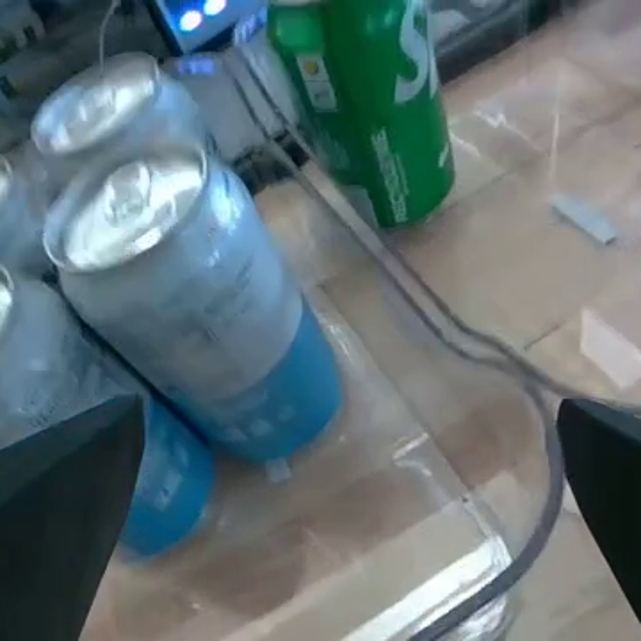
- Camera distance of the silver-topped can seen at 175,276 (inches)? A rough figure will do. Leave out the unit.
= 6
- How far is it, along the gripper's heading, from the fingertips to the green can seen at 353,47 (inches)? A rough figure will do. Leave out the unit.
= 6
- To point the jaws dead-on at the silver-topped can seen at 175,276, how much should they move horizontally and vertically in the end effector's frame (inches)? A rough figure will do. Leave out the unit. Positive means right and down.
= -2, 0
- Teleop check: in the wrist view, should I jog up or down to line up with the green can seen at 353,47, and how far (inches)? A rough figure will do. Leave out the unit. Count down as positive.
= -3
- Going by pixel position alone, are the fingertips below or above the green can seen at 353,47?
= below
